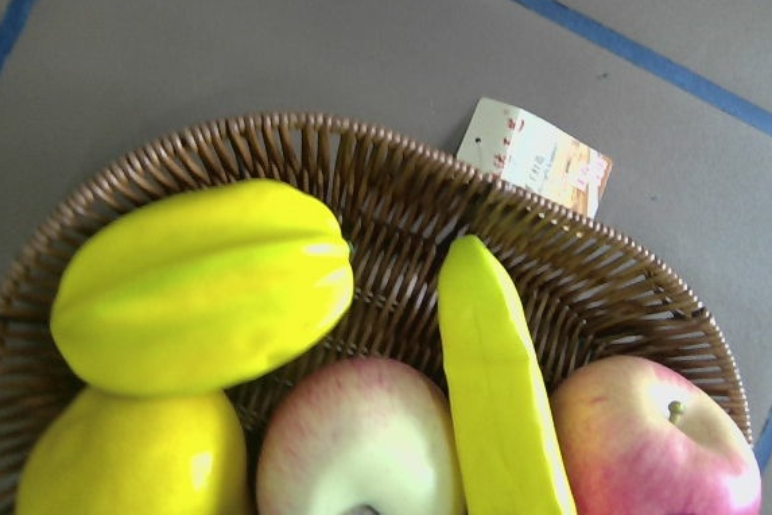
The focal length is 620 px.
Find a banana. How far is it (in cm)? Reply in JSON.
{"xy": [509, 455], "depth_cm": 20.5}
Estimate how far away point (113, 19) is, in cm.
26.4
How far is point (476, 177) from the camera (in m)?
0.24
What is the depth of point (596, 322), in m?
0.28
